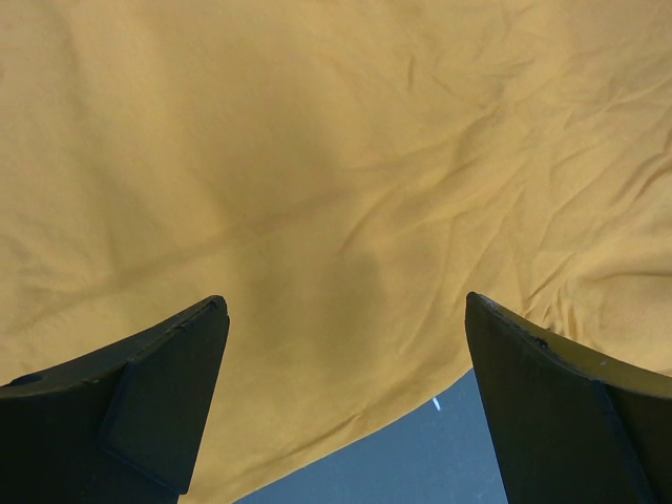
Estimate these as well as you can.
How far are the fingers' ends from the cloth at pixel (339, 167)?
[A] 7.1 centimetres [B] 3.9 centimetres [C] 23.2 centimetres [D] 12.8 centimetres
A
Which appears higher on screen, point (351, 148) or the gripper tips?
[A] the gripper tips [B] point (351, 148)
B
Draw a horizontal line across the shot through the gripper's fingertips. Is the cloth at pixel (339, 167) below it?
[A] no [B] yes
A
